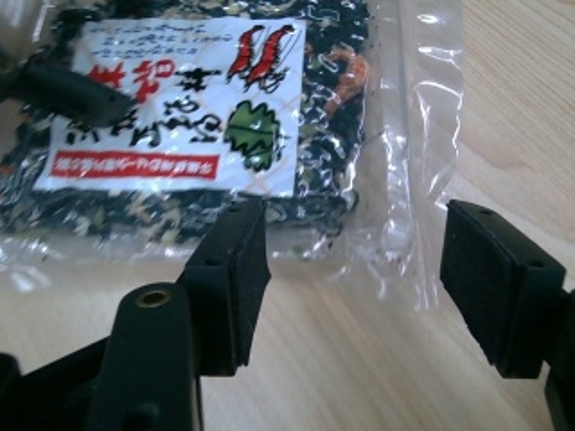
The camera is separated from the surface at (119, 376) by 5.5 centimeters.
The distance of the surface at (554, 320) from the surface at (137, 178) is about 16.6 centimeters.
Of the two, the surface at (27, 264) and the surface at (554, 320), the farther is the surface at (27, 264).
